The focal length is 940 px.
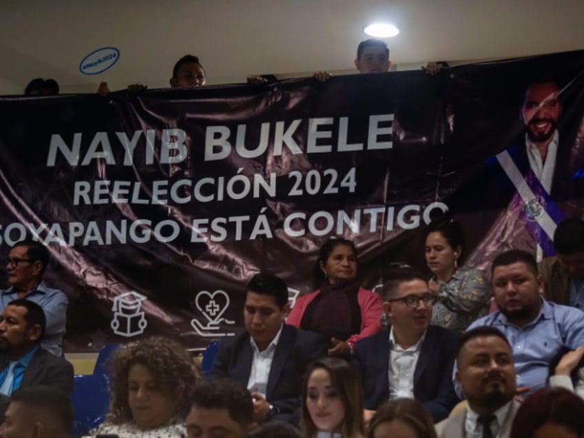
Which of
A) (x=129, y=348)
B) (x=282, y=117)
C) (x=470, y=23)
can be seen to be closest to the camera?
(x=129, y=348)

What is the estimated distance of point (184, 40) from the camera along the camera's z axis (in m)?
5.72

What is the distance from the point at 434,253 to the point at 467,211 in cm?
23

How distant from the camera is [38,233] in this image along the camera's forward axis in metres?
4.64

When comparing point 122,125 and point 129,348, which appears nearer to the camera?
point 129,348

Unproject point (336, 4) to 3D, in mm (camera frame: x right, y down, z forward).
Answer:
(246, -1187, 5199)

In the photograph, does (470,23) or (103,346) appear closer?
(103,346)

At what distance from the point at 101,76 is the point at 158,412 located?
3286mm

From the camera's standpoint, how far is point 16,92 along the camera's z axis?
21.7 feet

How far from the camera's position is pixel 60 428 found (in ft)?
12.1

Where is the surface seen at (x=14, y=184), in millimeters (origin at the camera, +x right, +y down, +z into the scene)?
(-1400, -172, 4734)

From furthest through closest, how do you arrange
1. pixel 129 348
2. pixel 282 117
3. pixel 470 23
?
1. pixel 470 23
2. pixel 282 117
3. pixel 129 348

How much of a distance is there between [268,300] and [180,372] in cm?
51

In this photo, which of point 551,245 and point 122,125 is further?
point 122,125

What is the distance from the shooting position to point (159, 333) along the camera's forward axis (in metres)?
4.36

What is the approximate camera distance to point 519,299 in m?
3.50

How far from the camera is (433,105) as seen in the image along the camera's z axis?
13.8 feet

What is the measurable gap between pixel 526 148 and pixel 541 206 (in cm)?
26

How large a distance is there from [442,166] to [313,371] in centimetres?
116

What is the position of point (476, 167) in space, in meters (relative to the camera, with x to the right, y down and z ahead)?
(0.80, -0.23, 4.07)

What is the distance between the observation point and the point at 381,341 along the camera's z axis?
3.65 metres

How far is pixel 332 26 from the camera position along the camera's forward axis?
216 inches

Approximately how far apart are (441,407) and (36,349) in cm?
190
